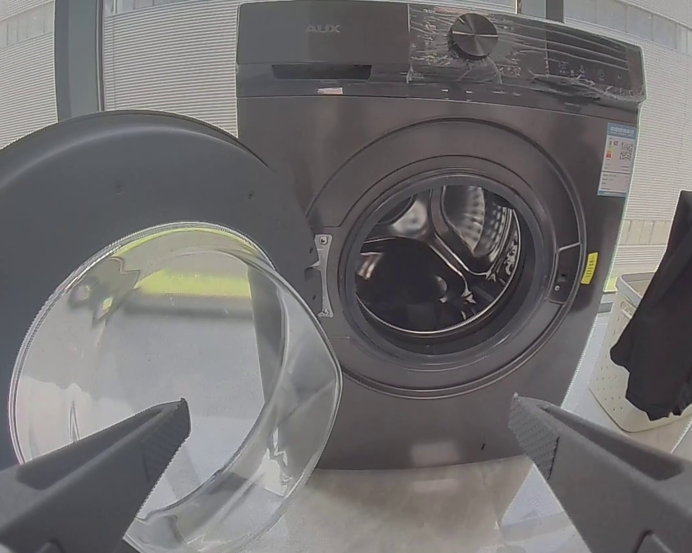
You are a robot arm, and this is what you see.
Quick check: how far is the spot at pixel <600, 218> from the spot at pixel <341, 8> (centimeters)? About 48.6 cm
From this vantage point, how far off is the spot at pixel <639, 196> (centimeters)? About 111.4 cm
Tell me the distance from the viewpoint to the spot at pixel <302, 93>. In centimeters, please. About 38.4 cm
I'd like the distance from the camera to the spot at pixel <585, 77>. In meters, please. About 0.363 m
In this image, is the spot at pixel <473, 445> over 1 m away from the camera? No
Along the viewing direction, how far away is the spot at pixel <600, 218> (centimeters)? About 46.1 cm
